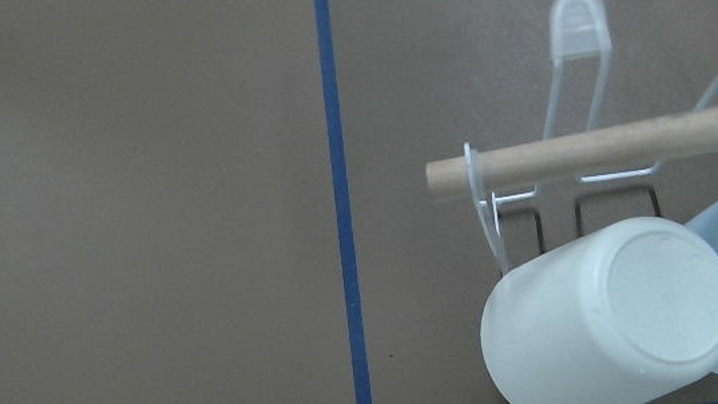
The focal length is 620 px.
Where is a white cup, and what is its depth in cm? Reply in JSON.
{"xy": [617, 319], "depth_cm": 19.2}
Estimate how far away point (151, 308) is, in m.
0.413
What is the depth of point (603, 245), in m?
0.199
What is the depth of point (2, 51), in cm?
46.6
